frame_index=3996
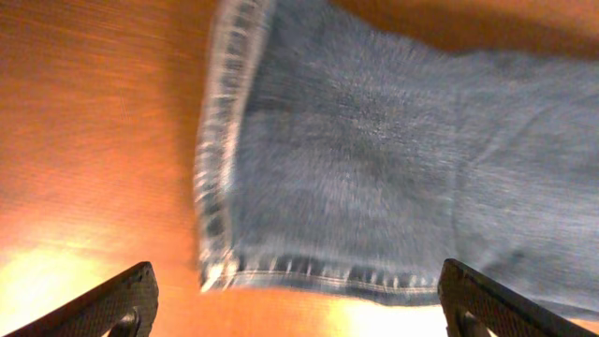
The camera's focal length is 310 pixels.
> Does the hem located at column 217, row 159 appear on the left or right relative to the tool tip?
Should be left.
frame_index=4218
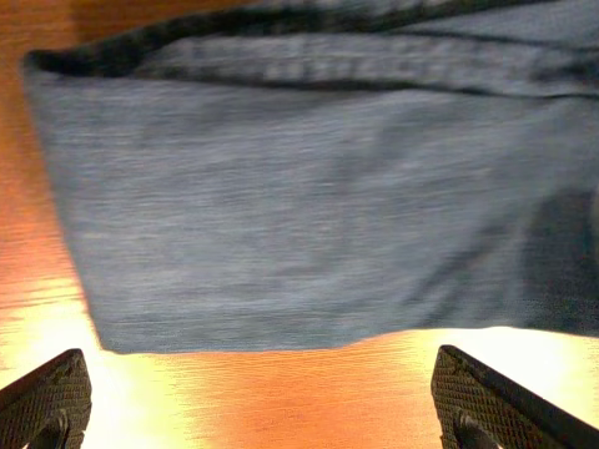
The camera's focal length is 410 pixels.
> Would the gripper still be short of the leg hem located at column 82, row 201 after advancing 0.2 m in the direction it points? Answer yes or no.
No.
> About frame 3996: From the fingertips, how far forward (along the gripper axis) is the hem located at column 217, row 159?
0.082 m in the pointing direction.
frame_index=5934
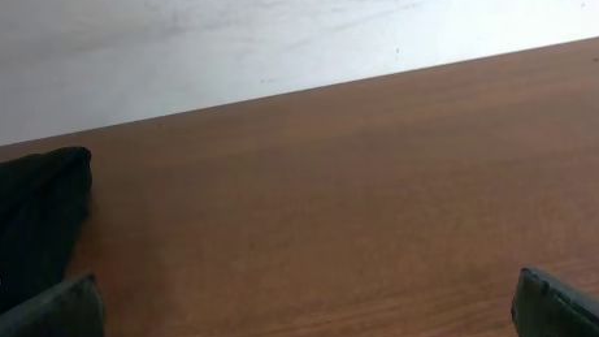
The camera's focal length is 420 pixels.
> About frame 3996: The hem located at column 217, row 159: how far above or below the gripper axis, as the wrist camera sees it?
The hem located at column 217, row 159 is 0.003 m up.
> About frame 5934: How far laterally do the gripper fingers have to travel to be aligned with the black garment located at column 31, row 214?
Close to 0.243 m to the left.
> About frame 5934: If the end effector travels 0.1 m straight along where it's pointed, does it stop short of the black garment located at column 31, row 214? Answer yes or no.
Yes.
